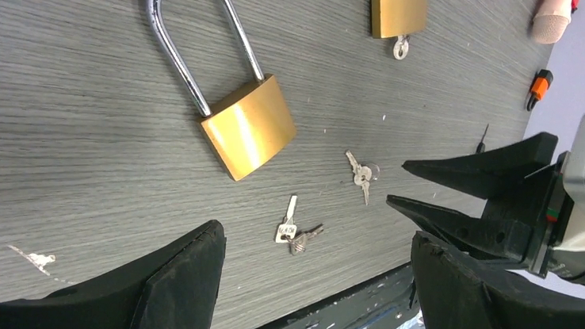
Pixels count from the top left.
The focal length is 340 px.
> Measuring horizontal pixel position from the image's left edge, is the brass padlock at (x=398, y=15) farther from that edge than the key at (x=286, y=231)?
Yes
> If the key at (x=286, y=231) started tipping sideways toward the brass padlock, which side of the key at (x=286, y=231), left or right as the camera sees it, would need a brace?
Right
